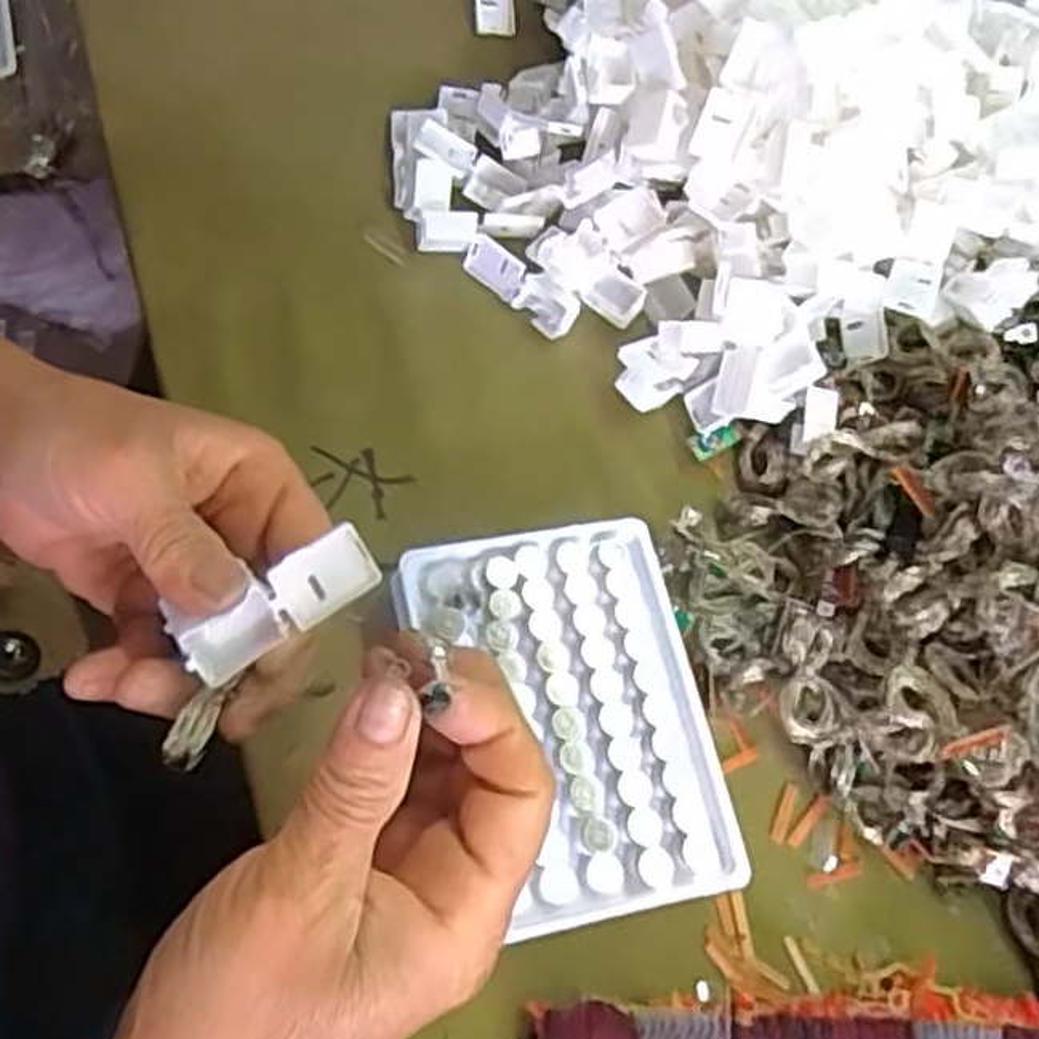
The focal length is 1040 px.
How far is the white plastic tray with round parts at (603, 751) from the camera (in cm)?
36.3
